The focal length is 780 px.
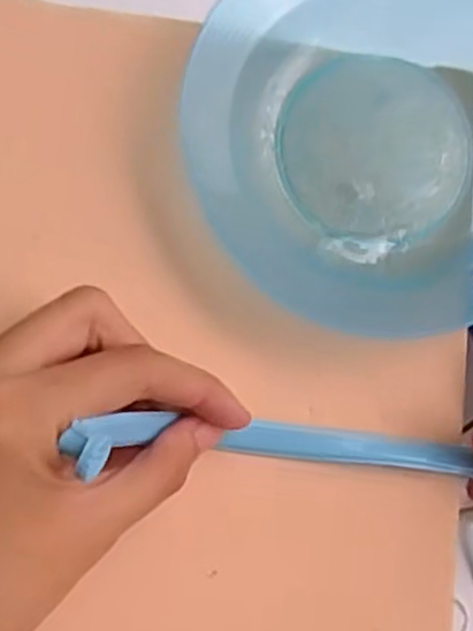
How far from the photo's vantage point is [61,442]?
19.4cm

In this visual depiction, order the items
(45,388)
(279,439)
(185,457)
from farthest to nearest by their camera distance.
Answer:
(279,439)
(185,457)
(45,388)

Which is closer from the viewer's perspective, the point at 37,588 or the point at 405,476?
the point at 37,588

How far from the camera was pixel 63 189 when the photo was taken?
26.6 centimetres

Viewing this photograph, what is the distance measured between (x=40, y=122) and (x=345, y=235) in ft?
0.356

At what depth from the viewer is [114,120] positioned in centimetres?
26.5

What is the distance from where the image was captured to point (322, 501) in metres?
0.256

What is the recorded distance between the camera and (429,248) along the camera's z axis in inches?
10.54

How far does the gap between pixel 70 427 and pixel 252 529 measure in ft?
0.276

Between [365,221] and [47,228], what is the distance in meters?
0.107

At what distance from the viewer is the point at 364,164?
272 mm

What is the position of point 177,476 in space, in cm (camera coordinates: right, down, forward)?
(-1.7, 4.7, 22.8)

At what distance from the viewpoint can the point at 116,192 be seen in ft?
0.863

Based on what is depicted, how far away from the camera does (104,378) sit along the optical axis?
0.206 metres

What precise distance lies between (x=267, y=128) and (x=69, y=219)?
2.86 inches

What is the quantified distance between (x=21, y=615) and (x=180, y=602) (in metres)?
0.064

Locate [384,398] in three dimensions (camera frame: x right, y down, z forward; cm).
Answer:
(4.9, 2.8, 26.1)

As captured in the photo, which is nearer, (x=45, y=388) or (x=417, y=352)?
(x=45, y=388)

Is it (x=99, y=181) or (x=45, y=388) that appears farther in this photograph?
(x=99, y=181)

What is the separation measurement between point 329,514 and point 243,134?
0.127m

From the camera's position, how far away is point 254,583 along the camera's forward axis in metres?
0.249

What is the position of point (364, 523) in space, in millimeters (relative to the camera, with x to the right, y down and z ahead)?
(42, 69, 255)

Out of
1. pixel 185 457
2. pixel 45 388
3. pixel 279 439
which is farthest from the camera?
pixel 279 439
